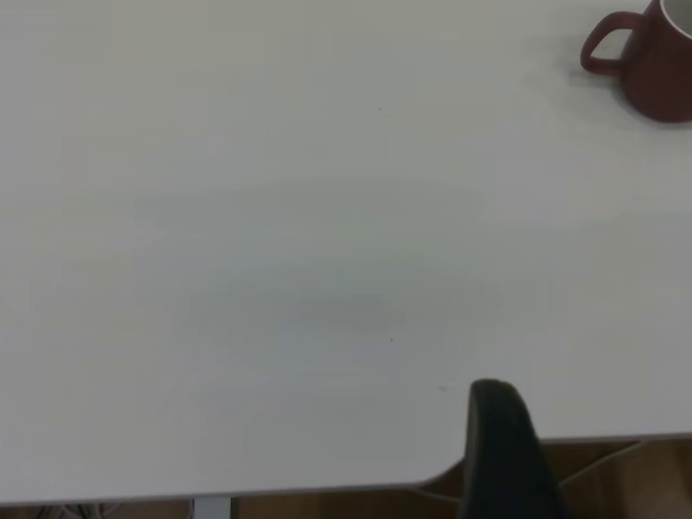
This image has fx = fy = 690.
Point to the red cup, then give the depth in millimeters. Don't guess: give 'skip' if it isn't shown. (x=668, y=63), 514 millimeters
